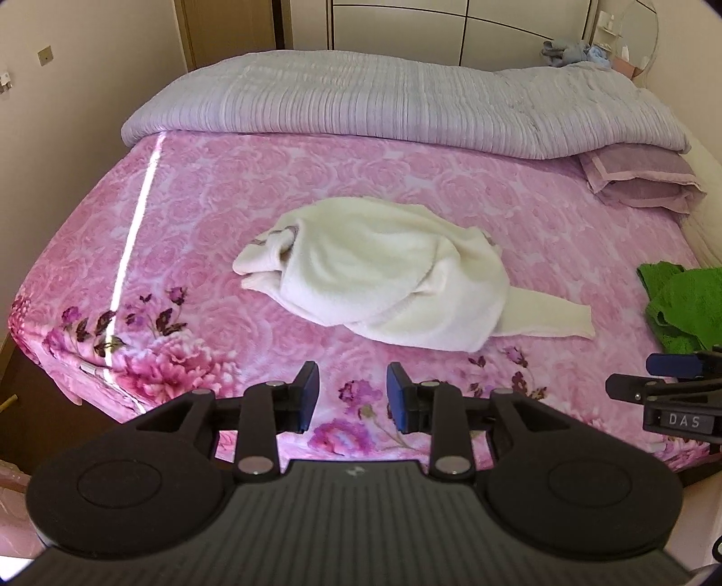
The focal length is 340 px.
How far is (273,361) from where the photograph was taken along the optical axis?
505 millimetres

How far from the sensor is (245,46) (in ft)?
5.695

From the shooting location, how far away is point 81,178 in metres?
1.358

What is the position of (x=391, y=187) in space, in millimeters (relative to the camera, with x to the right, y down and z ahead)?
(93, -250, 782)

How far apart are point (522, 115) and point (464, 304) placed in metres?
0.737

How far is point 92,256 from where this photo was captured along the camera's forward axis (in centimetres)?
62.9

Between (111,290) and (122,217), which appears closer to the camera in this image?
(111,290)

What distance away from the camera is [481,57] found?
1714 millimetres

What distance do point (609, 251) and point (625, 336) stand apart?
262 mm

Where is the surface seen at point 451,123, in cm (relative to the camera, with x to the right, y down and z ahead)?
(27.9, -47.4, 83.6)

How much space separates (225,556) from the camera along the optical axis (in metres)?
0.037

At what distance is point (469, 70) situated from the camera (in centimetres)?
106.8

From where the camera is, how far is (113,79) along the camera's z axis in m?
1.282

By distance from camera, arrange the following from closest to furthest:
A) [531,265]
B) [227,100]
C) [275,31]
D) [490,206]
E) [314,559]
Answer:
[314,559] → [531,265] → [490,206] → [227,100] → [275,31]

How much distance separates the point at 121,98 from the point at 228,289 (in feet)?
6.127

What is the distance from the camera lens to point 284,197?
2.487 ft

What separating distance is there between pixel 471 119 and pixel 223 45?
1945 mm

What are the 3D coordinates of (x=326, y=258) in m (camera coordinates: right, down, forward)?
(-0.043, -0.050, 0.528)

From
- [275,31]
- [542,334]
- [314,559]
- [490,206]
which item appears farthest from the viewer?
[275,31]

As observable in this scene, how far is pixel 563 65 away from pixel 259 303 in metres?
2.005

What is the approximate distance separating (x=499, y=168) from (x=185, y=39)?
2.345 metres

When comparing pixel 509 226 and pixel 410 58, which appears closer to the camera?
pixel 509 226

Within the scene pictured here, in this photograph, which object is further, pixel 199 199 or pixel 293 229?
pixel 199 199
